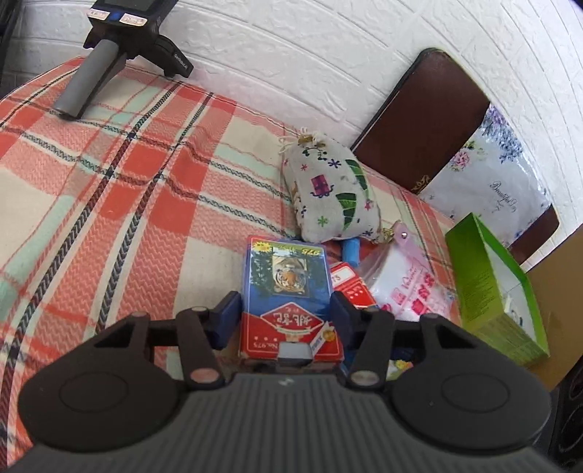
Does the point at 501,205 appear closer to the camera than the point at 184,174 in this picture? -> No
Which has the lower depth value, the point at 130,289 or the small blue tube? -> point at 130,289
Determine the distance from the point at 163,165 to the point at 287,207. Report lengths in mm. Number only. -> 120
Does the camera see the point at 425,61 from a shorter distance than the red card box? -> No
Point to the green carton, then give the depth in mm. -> 488,287, 281 mm
